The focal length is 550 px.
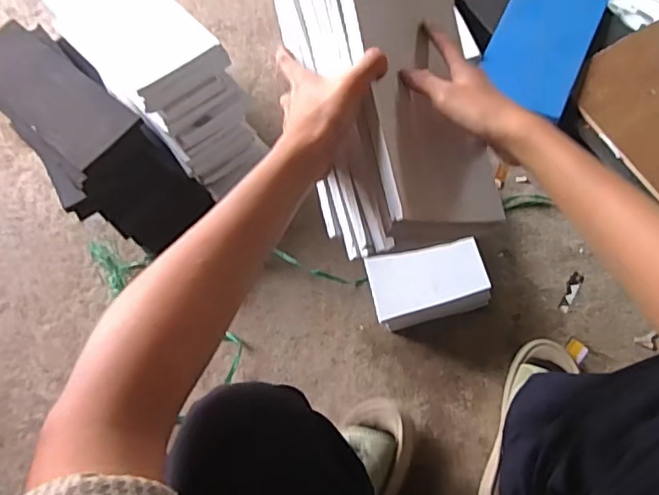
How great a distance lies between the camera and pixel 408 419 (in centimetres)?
70.5

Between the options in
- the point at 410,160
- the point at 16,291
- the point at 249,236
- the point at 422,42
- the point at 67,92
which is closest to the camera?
the point at 249,236

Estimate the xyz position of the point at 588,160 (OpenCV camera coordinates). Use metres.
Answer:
(0.170, -0.058, 0.338)

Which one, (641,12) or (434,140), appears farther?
(641,12)

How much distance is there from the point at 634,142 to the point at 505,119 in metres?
0.519

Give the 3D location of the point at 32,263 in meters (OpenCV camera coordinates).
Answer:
(-0.458, 0.029, 0.972)

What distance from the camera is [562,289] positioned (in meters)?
0.769

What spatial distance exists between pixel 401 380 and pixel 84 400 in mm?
543

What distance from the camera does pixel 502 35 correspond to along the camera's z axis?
2.854 ft

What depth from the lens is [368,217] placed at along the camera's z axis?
446mm

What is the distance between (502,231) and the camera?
2.675ft

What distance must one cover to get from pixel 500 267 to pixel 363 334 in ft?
0.768

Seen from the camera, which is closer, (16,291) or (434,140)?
(434,140)

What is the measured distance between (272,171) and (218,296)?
8.9cm

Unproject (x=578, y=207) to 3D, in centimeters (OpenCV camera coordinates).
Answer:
(16.6, -2.7, 34.4)

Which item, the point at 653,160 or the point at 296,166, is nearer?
the point at 296,166

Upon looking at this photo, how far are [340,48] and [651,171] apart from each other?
561 millimetres

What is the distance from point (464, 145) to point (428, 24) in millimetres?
110

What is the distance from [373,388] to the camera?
76.7cm

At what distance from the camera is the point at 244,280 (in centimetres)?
35.9

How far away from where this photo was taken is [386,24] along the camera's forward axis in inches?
18.96

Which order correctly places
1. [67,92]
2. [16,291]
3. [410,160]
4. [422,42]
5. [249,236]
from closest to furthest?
1. [249,236]
2. [410,160]
3. [422,42]
4. [67,92]
5. [16,291]

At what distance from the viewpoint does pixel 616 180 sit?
0.321 m
